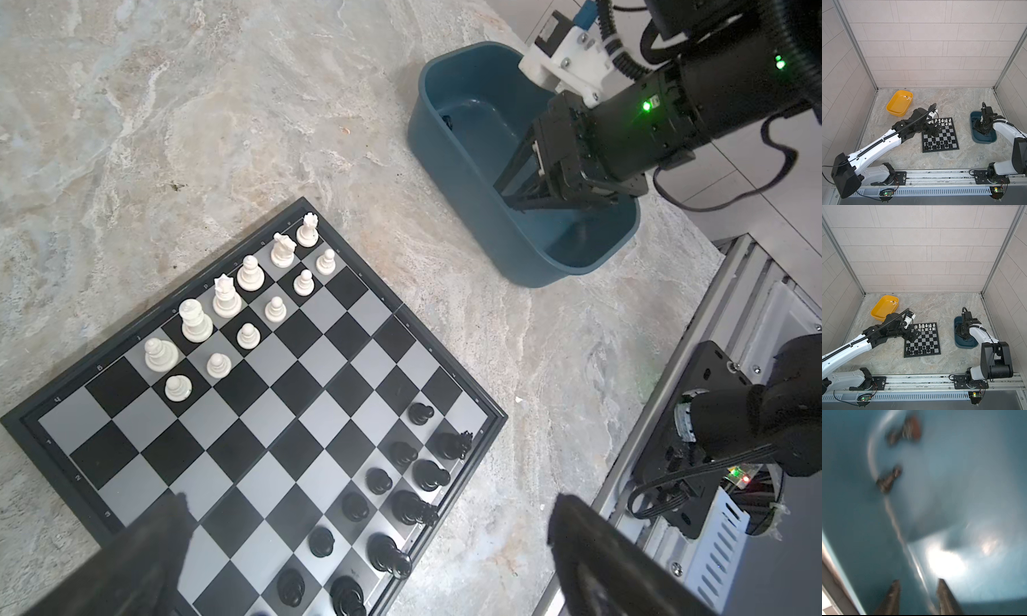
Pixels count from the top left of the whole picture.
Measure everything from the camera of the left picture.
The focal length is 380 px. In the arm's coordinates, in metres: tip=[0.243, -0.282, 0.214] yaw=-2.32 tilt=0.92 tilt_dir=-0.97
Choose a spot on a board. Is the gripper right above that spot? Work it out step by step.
Board: at (315, 381)
Spot straight below the gripper: (288, 495)
Error right in the image ≈ 0.013 m
Error up in the image ≈ 0.071 m
Image right, in the arm's axes = (cos(yaw), sin(yaw)) = (cos(-2.32), sin(-2.32)) = (-0.681, -0.732)
Image up, in the arm's axes = (-sin(yaw), cos(yaw)) = (0.732, -0.681)
Move = error right × image right + error up × image up = 0.013 × (-0.681, -0.732) + 0.071 × (0.732, -0.681) = (0.043, -0.058) m
New position = tip + move = (0.243, -0.282) + (0.043, -0.058) = (0.286, -0.340) m
Distance to move = √(0.043² + (-0.058)²) = 0.072 m
Lined up (within 0.02 m)? 0.072 ≥ 0.02, so no
